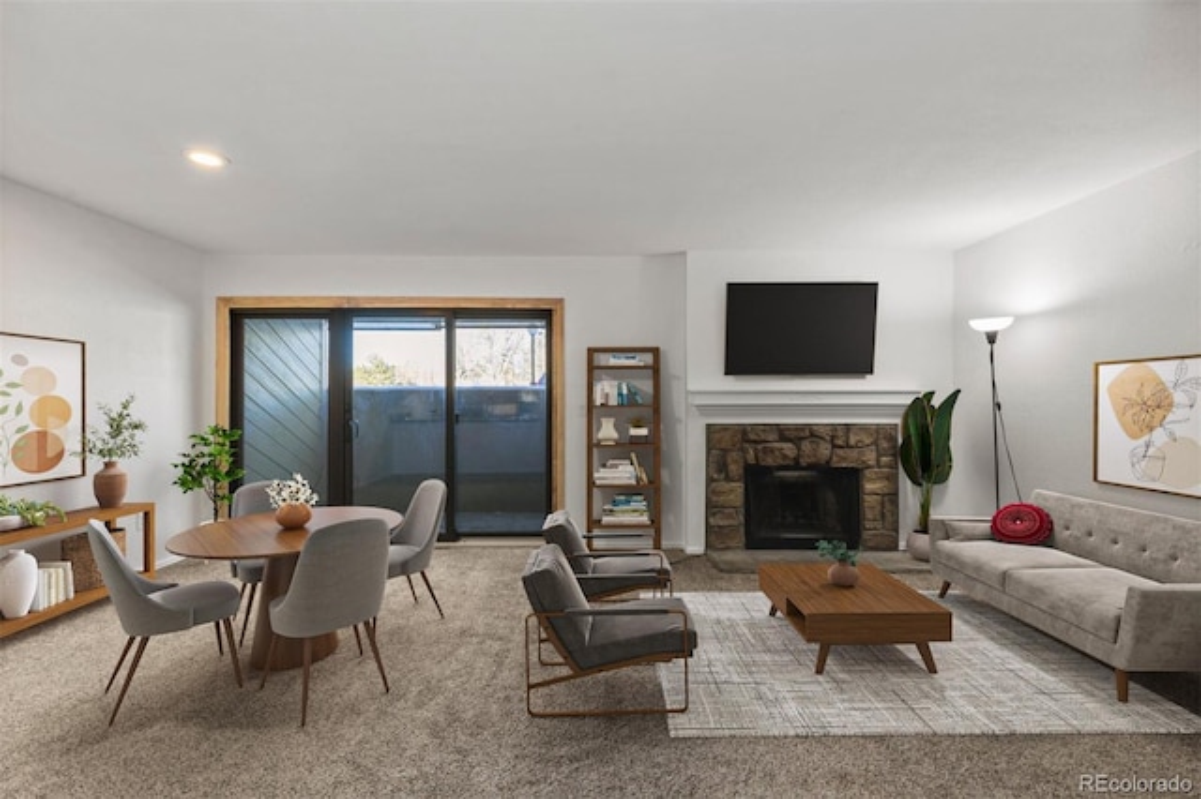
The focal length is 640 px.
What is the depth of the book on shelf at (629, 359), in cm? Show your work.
Edge pixels: (608, 359), (650, 359)
Real size: about 38.7 cm
Apparent size = 650 - 608 = 42 px
Depth = focal length * real size / apparent size = 640 * 38.7 / 42 = 589.7 cm
